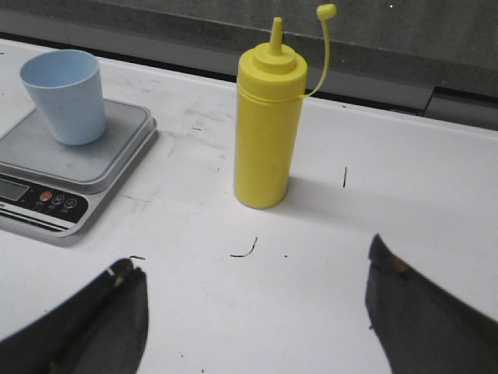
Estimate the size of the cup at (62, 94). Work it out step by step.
Real span ~ 10.0 cm
Edge pixels: (57, 51), (69, 144)
Apparent span = sqrt((69 - 57)**2 + (144 - 51)**2) = 94 px
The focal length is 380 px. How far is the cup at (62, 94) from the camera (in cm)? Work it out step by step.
Depth = focal length * real span / apparent span = 380 * 10.0 / 94 = 40.4 cm
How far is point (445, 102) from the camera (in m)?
0.558
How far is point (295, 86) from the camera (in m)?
0.328
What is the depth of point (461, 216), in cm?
44.1
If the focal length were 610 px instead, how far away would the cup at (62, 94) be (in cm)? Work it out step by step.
Depth = focal length * real span / apparent span = 610 * 10.0 / 94 = 64.9 cm
